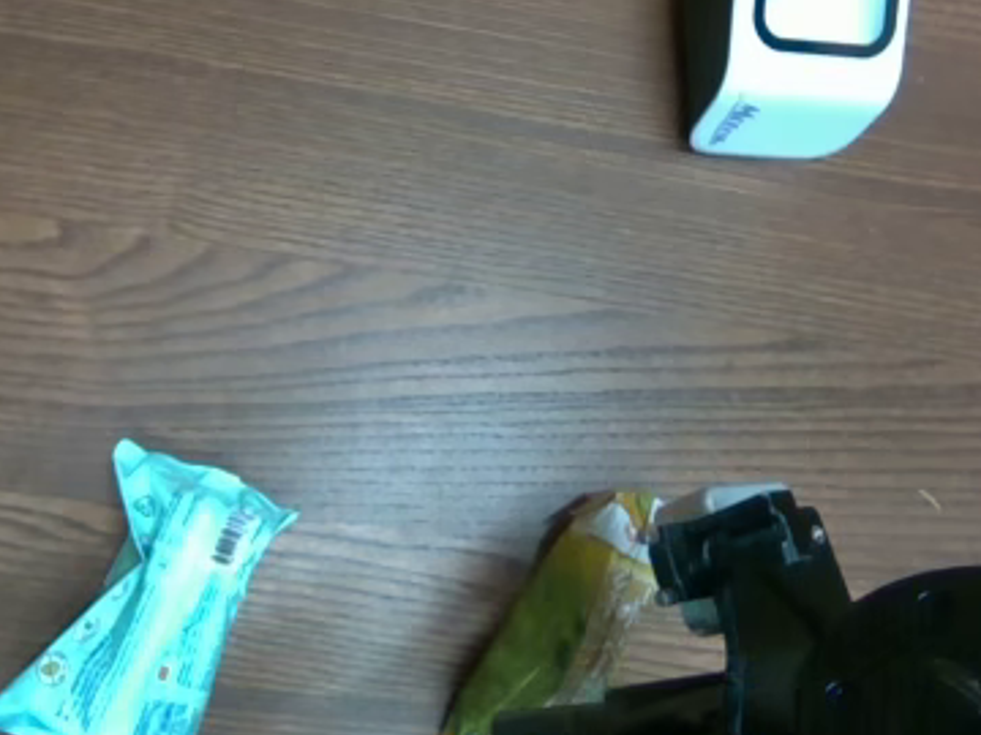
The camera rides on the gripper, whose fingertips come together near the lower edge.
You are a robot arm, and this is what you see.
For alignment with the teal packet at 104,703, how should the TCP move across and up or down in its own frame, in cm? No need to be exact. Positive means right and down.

-12, 18

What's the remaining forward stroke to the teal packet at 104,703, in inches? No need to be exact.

7

